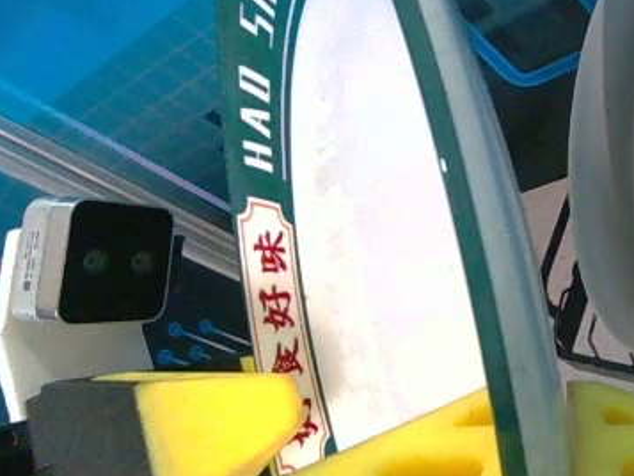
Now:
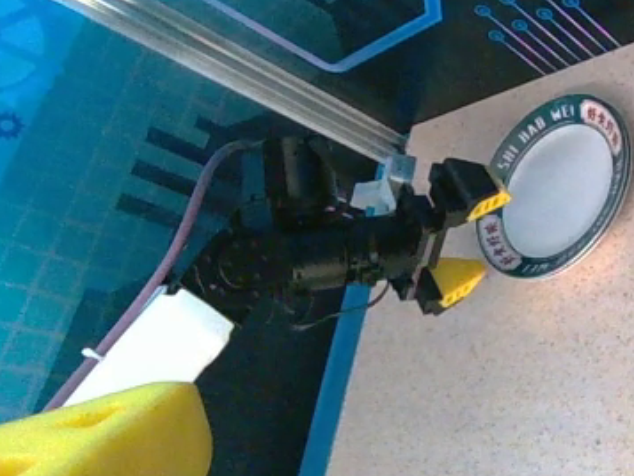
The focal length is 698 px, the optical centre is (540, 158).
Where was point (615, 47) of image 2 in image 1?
hidden
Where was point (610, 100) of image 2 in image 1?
hidden
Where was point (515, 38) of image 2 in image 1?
hidden
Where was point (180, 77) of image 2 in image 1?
hidden
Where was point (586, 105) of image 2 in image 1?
hidden
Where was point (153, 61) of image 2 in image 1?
hidden
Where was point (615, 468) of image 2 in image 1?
out of view
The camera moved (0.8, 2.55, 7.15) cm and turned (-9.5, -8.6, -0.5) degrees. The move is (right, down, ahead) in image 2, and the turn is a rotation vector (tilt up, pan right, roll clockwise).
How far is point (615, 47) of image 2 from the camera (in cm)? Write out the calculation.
Match in image 1: hidden, so can't triangulate
Estimated depth ~ 76.5 cm
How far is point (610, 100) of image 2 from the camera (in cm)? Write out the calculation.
Match in image 1: hidden, so can't triangulate
Estimated depth ~ 73.8 cm
